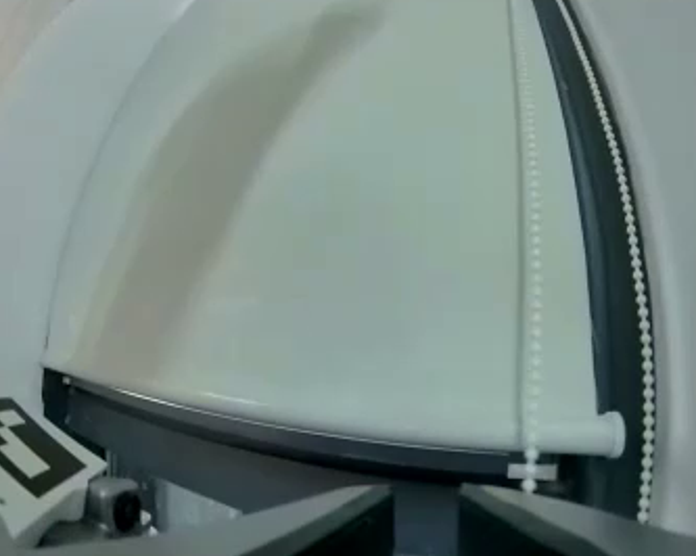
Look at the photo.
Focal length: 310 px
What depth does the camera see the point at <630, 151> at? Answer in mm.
151mm.
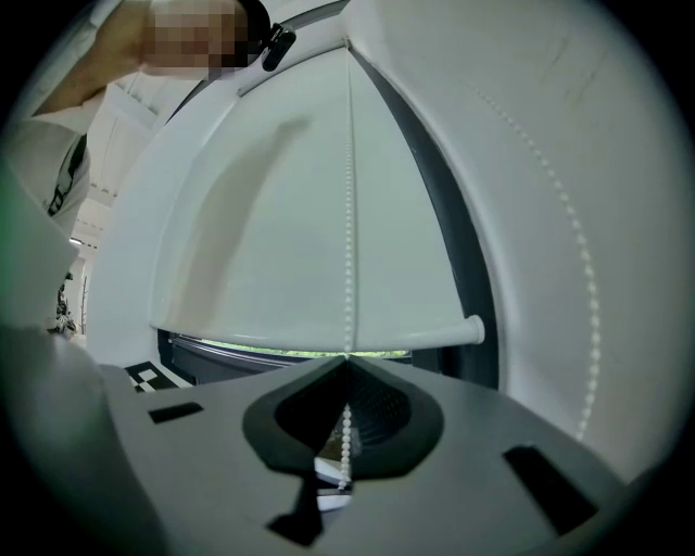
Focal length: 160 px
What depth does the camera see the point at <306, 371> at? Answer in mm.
81mm.
